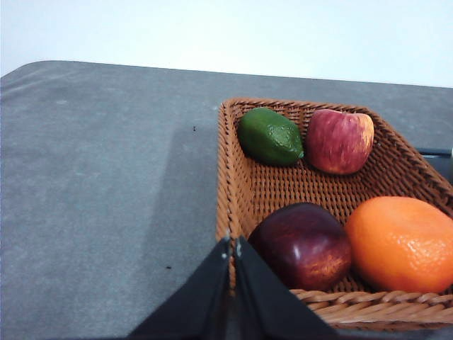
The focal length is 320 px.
If a robot sorting these two by position mixed up its rule and ordered them left-to-right instead of right-to-left, which comes first, the green fruit @ column 270, row 137 or the red-and-yellow apple @ column 338, row 138? -> The green fruit.
Where would you grab the red-and-yellow apple @ column 338, row 138, its left or right side, to pull it out toward the nearest side edge of the image? -> Right.
If the gripper always grabs whichever remaining object is closest to the camera, would it grab the green fruit @ column 270, row 137 later than the orange @ column 400, row 235? -> Yes.
Would it be incorrect to say the green fruit @ column 270, row 137 sits farther from the lens than the orange @ column 400, row 235? -> No.
From the camera's view, which side of the orange @ column 400, row 235 faces away from the green fruit @ column 270, row 137, right or left, so a sideways reach there won't hit the green fruit @ column 270, row 137? -> Right.
Is a small rightward camera yaw a good way to centre the orange @ column 400, row 235? -> Yes.
